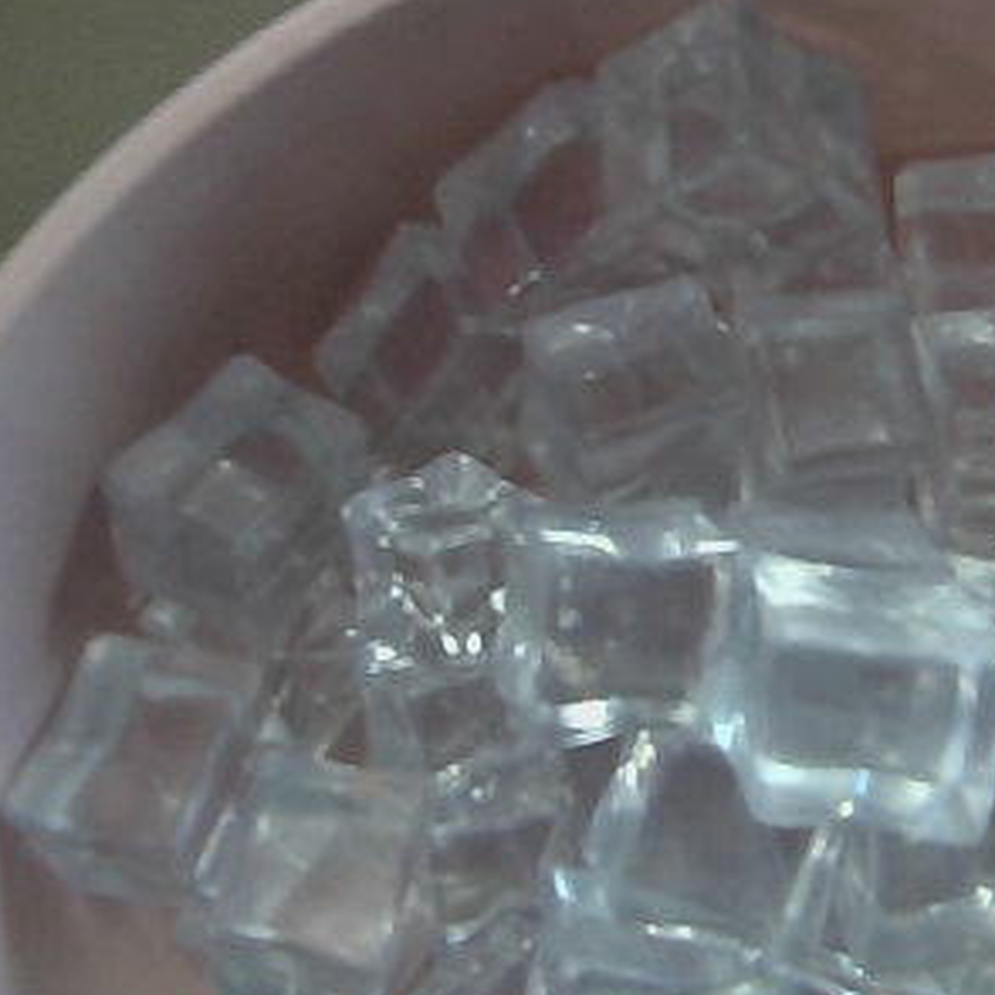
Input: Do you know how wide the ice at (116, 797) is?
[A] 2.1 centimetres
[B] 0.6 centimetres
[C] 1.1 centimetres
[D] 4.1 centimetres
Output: A
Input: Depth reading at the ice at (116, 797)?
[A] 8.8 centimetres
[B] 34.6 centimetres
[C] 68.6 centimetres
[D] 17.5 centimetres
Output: D
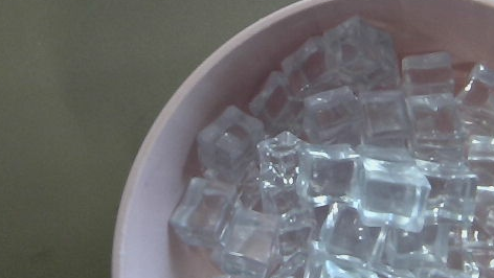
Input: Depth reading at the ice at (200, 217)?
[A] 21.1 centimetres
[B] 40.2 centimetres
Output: A
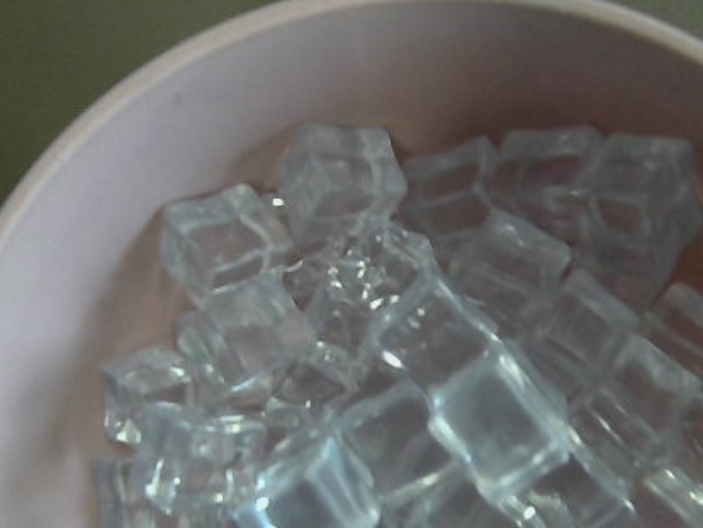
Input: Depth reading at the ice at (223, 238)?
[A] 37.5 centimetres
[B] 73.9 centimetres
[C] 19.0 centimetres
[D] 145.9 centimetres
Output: C
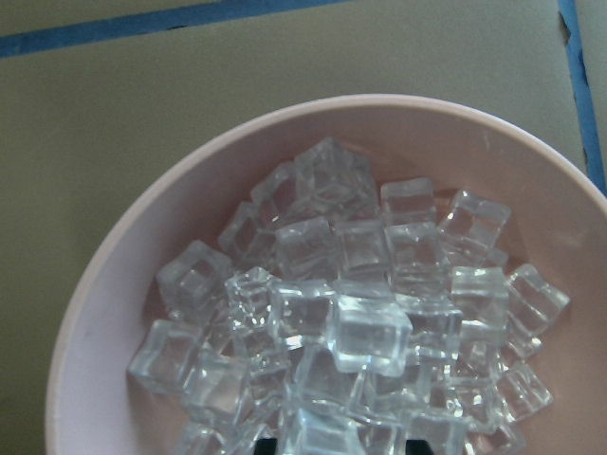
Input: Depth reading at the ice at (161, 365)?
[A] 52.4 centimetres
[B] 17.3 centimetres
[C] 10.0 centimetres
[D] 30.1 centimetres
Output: B
